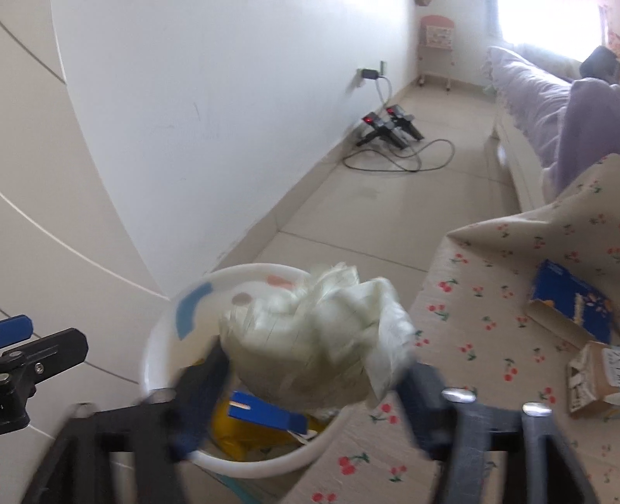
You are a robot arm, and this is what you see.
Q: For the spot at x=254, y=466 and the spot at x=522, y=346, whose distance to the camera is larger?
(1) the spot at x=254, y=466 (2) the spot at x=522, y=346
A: 2
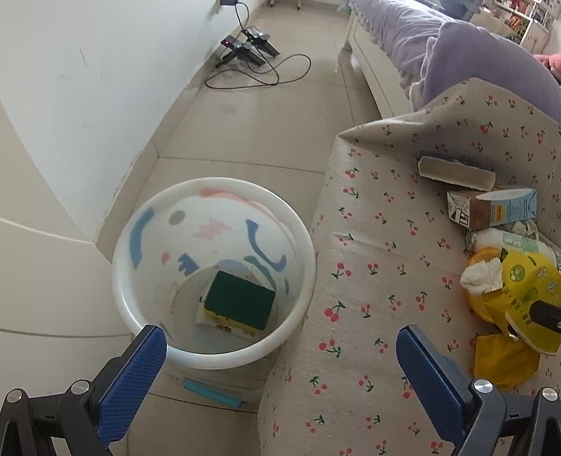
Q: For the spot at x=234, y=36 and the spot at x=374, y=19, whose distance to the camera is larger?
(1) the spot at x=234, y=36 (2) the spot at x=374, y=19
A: 1
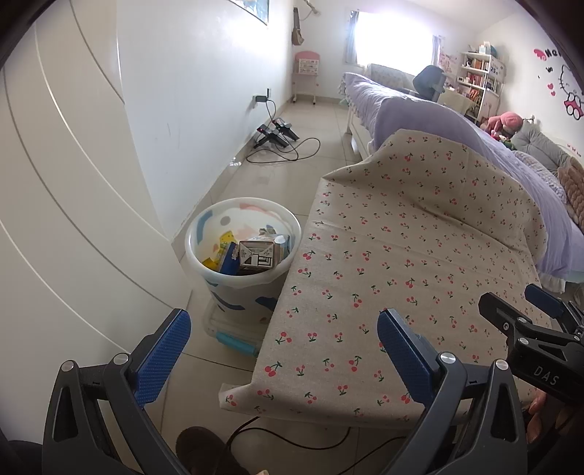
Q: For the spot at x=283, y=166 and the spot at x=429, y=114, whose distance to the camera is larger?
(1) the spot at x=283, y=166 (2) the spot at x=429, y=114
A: 1
